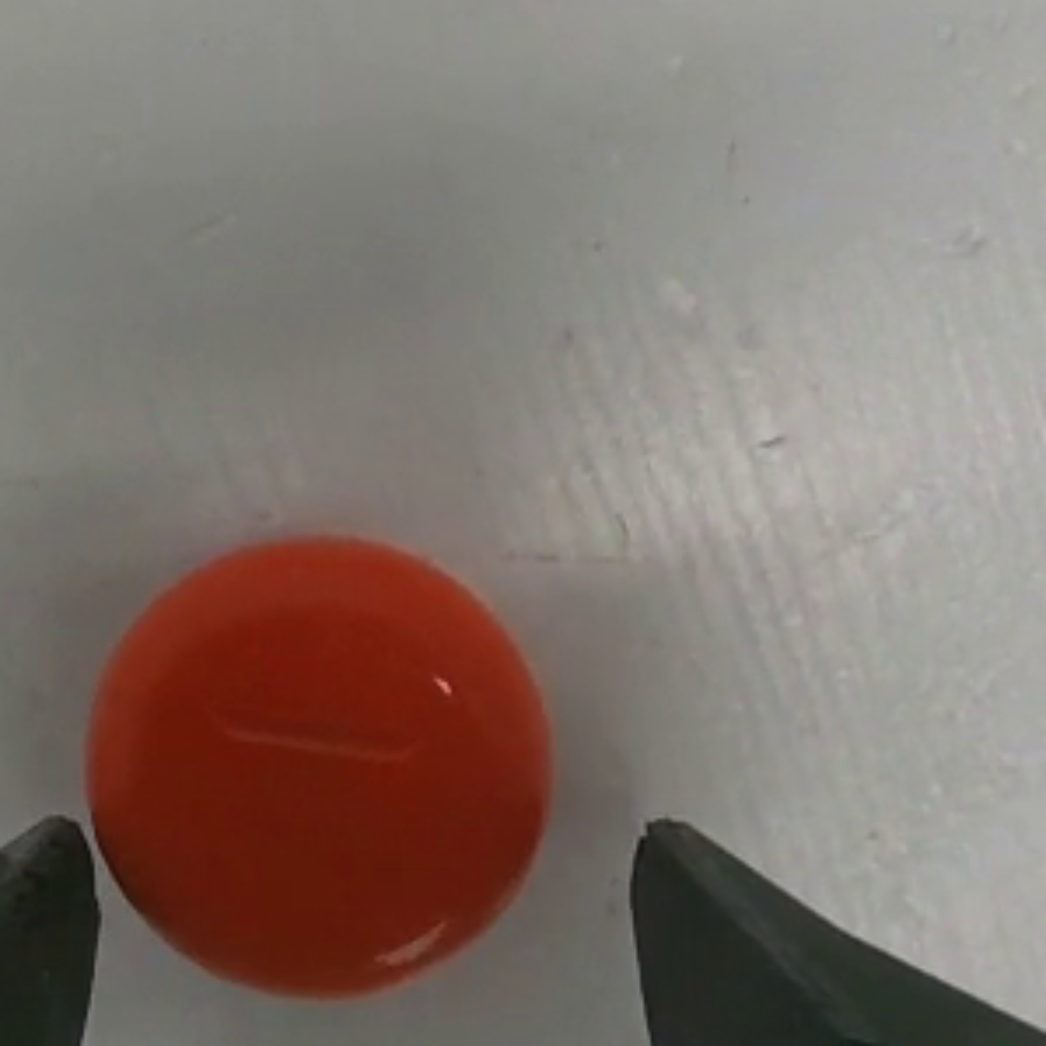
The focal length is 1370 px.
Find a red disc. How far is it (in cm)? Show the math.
Pixel: (316, 739)
Opposite edges: (89, 767), (550, 767)
Apparent size = 550 - 89 = 461 px
Actual size ≈ 4.7 cm
Depth = focal length * actual size / apparent size = 1370 * 4.7 / 461 = 14.0 cm
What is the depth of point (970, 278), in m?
0.146
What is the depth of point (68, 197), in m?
0.147
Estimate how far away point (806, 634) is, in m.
0.152
